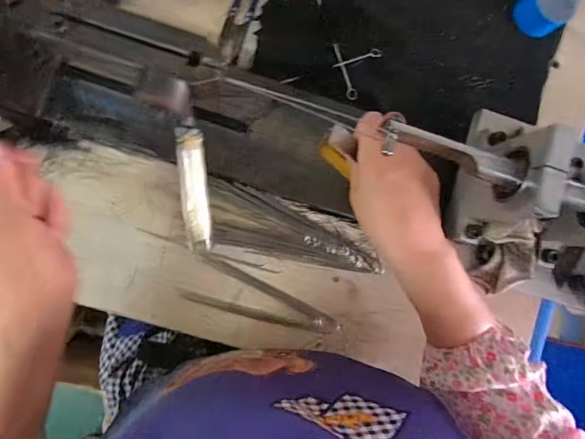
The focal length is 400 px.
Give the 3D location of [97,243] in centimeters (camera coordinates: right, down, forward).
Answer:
(-19.0, 2.3, 39.1)

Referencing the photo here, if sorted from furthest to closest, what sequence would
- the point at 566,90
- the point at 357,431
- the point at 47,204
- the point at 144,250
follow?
the point at 566,90 → the point at 144,250 → the point at 47,204 → the point at 357,431

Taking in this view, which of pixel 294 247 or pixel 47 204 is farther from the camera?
pixel 294 247

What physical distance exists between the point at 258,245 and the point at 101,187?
0.538ft

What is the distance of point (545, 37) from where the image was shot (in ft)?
1.468

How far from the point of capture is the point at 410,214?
32.0 centimetres

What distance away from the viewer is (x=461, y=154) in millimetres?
284

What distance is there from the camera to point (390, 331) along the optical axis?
42.6 centimetres

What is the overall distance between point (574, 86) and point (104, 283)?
552mm

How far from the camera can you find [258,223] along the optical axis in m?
0.417

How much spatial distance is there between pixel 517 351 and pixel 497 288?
5.6 centimetres

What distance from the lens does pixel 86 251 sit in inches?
15.26

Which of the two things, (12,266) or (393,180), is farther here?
(393,180)

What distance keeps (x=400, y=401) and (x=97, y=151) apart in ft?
1.161

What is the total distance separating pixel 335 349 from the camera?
16.39 inches

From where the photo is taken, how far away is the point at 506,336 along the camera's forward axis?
0.320 m

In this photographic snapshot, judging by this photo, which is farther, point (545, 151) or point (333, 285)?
point (333, 285)

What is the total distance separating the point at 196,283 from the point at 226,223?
7.0 cm

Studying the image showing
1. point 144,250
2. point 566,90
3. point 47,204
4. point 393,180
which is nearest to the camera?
point 47,204

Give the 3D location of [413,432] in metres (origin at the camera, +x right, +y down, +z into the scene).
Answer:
(0.073, 0.128, 0.242)

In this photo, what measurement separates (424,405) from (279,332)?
0.584ft

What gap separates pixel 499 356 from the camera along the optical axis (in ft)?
1.008

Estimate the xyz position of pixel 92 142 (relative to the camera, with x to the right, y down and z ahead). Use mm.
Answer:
(-199, -76, 400)
